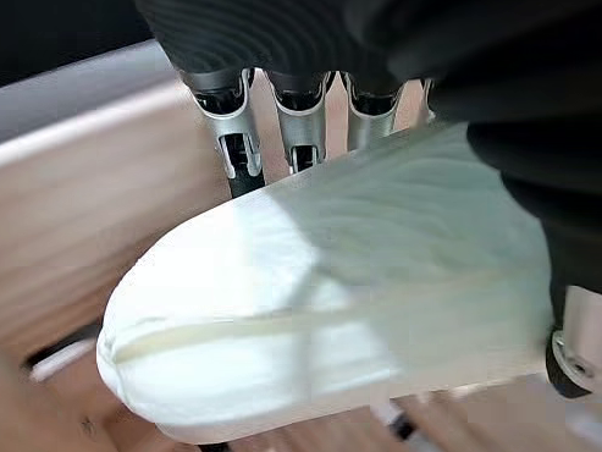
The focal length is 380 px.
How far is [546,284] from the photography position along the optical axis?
0.259ft

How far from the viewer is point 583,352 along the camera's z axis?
2.95 inches

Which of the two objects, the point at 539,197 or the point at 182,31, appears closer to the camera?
the point at 539,197

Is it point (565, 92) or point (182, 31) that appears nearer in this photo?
point (565, 92)

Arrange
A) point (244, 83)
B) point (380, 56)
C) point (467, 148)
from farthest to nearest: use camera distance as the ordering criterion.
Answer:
point (244, 83) → point (467, 148) → point (380, 56)

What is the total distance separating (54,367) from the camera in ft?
0.430

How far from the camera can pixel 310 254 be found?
4.04 inches

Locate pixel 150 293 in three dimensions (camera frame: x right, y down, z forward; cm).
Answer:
(-4.4, 2.0, 11.7)

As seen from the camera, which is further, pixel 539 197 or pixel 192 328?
pixel 192 328

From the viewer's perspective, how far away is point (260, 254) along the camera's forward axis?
0.360 ft

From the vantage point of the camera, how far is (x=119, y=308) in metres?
0.116

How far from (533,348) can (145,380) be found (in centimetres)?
10.4

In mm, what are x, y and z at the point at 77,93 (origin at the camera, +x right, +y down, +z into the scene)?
(-72, -42, 140)

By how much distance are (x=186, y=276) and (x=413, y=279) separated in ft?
0.217

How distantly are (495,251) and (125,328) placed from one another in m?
0.101

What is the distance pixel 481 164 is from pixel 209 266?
7.9cm

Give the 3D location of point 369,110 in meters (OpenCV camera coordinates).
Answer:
(0.024, -0.039, 0.135)

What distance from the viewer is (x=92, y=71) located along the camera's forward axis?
14.7 centimetres

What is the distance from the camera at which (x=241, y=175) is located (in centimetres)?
14.9

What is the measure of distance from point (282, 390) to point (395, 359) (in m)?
0.033

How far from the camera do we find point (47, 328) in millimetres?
127

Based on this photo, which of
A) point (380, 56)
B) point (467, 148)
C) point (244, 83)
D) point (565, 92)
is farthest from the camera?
point (244, 83)

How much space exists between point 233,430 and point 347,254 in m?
0.062
